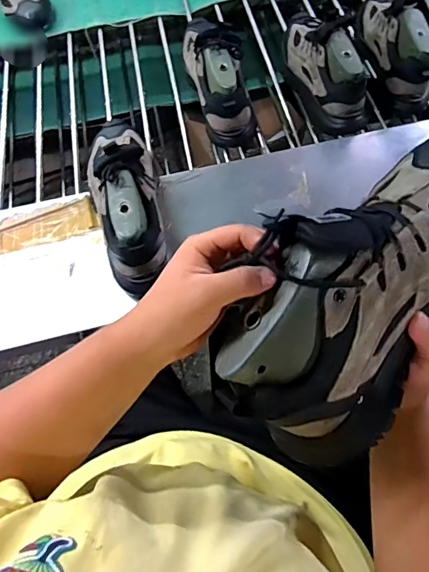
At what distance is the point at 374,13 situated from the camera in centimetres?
78.1

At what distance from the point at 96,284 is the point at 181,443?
0.271 meters

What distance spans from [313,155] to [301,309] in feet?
1.617

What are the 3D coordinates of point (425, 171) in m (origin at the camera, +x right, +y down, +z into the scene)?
(0.177, -0.097, 0.350)

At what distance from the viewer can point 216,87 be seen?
69.2 cm

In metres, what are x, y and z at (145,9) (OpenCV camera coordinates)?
(-0.169, -0.672, 0.959)

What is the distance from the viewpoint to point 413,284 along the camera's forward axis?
1.078 ft

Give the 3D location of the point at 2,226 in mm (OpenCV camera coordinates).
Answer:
(-347, -103, 723)

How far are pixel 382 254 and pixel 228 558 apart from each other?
22.3cm

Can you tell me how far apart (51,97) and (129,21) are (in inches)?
16.27

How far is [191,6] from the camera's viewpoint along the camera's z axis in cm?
94.2

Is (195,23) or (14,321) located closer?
(14,321)

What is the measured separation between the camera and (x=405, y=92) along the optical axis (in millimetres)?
740

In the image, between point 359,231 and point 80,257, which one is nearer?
point 359,231

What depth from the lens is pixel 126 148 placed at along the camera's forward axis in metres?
0.570

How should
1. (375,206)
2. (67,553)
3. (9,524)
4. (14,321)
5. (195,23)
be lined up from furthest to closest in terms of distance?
(195,23) > (14,321) > (375,206) > (9,524) > (67,553)

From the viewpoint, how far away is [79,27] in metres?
0.904

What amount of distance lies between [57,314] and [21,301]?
0.200 ft

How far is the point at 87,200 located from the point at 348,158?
1.487 feet

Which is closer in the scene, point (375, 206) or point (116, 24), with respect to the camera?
point (375, 206)

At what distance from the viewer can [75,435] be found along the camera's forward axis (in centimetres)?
37.6

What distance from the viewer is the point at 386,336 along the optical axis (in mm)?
337

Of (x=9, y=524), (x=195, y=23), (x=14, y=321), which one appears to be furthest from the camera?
(x=195, y=23)
